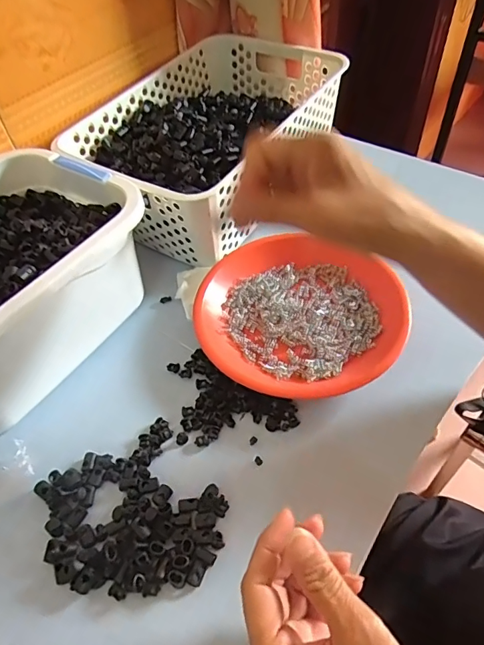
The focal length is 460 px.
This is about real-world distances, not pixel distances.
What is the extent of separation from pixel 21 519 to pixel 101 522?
61 millimetres

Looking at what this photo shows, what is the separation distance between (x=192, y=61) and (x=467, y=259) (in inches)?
18.42

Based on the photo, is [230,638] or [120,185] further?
[120,185]

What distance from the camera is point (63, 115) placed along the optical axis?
0.492 metres

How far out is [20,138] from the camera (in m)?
0.467

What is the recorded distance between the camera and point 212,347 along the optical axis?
0.408 metres

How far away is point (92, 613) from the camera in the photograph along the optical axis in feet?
0.989

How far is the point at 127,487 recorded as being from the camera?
349 millimetres

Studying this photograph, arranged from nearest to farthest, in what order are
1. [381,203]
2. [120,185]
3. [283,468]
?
[381,203], [283,468], [120,185]

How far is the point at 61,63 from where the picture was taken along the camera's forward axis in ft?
1.532

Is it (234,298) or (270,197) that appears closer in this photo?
(270,197)

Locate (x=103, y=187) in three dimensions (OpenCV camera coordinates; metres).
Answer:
(-0.127, -0.124, 0.418)

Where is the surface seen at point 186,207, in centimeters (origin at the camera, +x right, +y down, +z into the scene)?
(-5.0, -10.6, 41.7)

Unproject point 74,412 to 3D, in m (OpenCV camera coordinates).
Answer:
(-0.147, 0.079, 0.400)

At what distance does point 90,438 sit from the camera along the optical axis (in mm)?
382

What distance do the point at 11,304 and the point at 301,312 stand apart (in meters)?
0.254

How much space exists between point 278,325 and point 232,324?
4.4cm

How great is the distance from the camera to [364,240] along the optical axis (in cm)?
28.6

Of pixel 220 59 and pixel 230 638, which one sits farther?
pixel 220 59

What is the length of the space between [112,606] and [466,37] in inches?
66.81

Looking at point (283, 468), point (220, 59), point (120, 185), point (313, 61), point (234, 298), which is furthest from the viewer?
point (220, 59)

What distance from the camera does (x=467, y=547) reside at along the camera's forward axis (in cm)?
44.5

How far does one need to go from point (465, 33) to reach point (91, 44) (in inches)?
52.84
